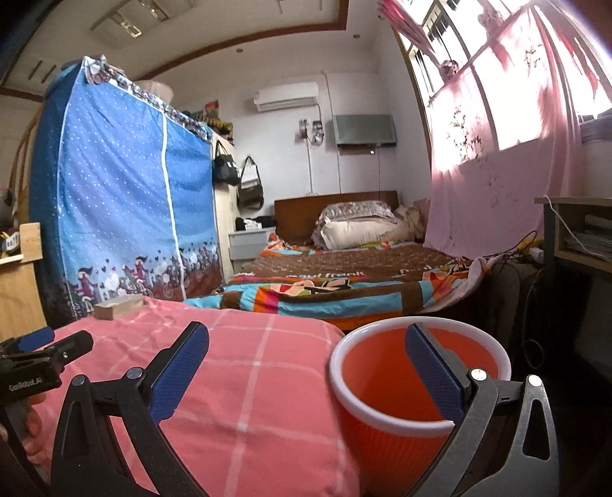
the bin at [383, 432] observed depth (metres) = 0.18
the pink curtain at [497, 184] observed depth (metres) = 0.87
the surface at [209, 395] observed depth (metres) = 0.21
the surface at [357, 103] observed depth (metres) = 2.42
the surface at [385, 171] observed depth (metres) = 2.53
